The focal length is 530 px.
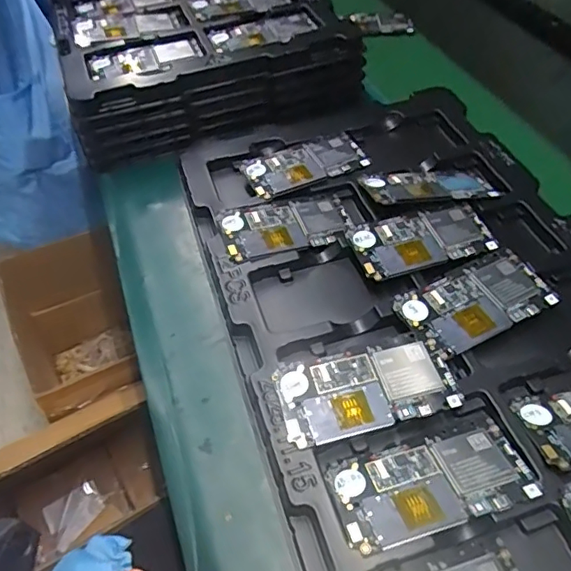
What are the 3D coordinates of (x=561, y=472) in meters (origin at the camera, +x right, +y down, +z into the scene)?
(0.175, 0.119, 0.339)

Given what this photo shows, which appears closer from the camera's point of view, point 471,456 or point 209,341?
point 471,456

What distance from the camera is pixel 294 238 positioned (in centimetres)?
49.2

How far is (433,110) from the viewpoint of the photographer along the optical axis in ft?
2.052

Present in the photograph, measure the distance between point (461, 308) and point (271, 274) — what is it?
16.3 centimetres

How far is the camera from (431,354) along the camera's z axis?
0.401 metres

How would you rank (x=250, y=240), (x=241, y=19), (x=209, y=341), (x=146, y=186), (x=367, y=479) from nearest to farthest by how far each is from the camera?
(x=367, y=479)
(x=209, y=341)
(x=250, y=240)
(x=146, y=186)
(x=241, y=19)

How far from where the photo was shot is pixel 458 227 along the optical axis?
0.495 metres

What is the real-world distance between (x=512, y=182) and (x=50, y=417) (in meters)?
0.757

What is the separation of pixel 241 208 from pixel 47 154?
0.741 m

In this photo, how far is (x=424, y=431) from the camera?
14.90 inches

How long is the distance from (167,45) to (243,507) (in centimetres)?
53.0

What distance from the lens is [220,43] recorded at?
24.95 inches

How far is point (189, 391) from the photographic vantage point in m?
0.418

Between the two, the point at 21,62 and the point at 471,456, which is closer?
the point at 471,456

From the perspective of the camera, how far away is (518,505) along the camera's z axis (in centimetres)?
33.0

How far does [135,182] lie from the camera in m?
0.579

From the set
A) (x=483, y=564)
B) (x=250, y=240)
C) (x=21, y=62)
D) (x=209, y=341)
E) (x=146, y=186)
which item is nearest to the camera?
(x=483, y=564)

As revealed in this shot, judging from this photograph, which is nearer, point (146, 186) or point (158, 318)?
point (158, 318)

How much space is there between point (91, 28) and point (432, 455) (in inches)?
24.54

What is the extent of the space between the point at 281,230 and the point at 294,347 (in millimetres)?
127

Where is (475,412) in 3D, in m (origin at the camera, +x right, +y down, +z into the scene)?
(0.136, 0.091, 0.383)

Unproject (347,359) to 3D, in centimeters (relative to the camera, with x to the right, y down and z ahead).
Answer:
(4.6, 5.5, 39.9)
